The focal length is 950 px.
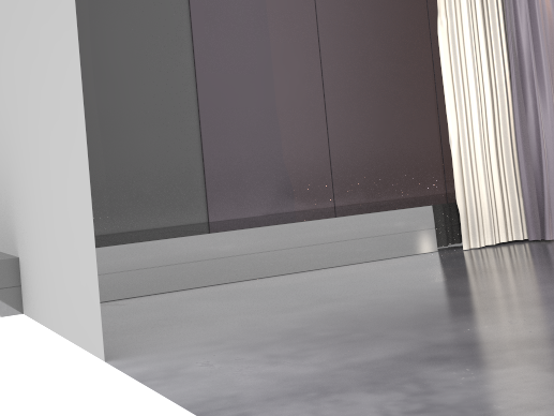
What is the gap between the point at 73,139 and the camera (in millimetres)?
3763

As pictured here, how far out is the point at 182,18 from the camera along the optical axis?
6.54 m

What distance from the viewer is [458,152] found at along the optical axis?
20.0ft

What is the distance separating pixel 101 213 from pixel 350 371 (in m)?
3.55

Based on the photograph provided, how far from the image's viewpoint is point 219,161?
6.64m

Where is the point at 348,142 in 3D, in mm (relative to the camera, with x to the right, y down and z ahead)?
(536, -493, 7088)

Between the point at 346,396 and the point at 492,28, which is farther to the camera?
the point at 492,28

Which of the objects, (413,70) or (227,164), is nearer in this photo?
(227,164)

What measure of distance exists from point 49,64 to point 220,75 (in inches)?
106

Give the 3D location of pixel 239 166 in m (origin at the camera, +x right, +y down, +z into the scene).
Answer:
(-0.27, -0.29, 6.71)

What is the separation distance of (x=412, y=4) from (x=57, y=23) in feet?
13.4

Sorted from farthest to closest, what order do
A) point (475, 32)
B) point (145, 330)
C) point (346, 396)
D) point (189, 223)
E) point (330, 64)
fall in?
point (330, 64), point (189, 223), point (475, 32), point (145, 330), point (346, 396)

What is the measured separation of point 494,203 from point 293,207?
1.47m

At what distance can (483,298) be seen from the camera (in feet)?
13.9

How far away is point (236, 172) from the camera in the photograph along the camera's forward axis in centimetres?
670

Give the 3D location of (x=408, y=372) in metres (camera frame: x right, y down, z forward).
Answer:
(0.41, 0.50, 3.00)

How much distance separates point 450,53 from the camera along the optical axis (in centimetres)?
612

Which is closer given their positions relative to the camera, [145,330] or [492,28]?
[145,330]

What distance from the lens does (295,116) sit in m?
6.90

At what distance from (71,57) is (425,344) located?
1.72 meters

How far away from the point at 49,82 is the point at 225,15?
2.79m

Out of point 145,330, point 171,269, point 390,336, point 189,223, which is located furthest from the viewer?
point 189,223

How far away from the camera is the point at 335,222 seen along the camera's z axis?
5898mm
